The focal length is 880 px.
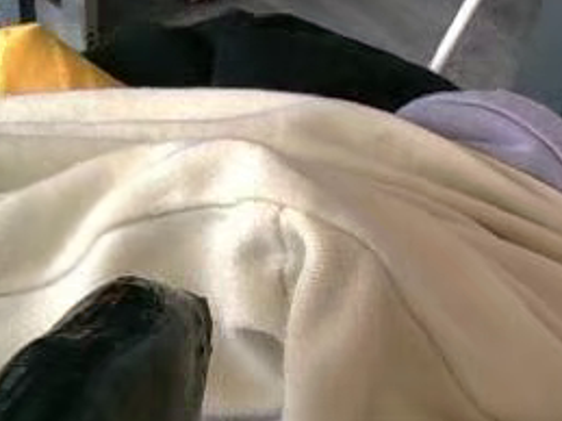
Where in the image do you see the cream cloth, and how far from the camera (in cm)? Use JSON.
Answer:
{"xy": [448, 400], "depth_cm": 12.7}

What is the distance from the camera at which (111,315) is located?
0.290 ft

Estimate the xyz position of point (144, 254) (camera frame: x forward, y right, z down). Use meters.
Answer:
(0.141, -0.020, 0.007)

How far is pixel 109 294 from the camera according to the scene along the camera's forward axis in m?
0.095

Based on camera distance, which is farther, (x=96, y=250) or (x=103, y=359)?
(x=96, y=250)

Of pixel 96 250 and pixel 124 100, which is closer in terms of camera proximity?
pixel 96 250

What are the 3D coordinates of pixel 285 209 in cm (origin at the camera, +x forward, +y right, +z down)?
(13.8, 0.1, 0.0)

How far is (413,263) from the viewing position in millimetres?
137

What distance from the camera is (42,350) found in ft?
0.264

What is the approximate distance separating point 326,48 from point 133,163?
129 mm

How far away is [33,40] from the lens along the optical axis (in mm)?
237

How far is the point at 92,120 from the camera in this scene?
0.592ft

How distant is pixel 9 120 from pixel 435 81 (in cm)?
13.4

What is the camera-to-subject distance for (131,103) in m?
0.187

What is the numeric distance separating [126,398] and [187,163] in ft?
0.224

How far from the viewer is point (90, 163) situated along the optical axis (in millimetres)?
159

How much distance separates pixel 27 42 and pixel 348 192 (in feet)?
0.406
